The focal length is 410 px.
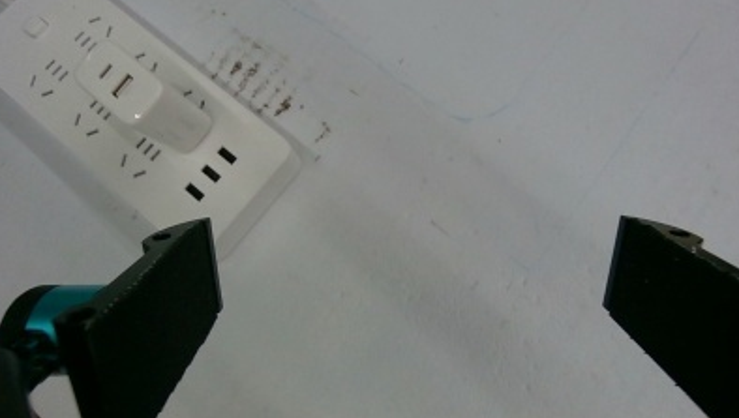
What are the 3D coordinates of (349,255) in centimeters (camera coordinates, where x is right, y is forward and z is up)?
(-1.2, 25.0, -2.9)

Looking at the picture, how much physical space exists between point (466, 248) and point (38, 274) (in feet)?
0.884

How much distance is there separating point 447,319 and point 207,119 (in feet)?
0.597

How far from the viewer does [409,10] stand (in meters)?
0.284

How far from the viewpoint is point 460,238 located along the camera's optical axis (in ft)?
0.818

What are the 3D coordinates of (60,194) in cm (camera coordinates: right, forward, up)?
(-20.4, 26.6, 1.0)

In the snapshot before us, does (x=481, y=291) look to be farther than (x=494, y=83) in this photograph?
No

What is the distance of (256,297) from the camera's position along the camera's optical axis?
0.247 metres

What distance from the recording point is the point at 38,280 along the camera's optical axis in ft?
0.837

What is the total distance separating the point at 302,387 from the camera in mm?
236

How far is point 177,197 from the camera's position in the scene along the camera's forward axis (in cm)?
23.2

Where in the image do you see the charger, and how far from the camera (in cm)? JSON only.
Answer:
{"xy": [143, 100], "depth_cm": 19.3}

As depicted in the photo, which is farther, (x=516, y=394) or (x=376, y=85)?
(x=376, y=85)

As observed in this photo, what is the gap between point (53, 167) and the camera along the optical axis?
270mm

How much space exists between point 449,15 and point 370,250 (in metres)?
0.171

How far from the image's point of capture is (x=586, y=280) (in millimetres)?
241

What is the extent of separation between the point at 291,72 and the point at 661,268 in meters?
0.249

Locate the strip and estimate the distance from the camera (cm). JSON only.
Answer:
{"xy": [64, 113], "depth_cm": 24.6}
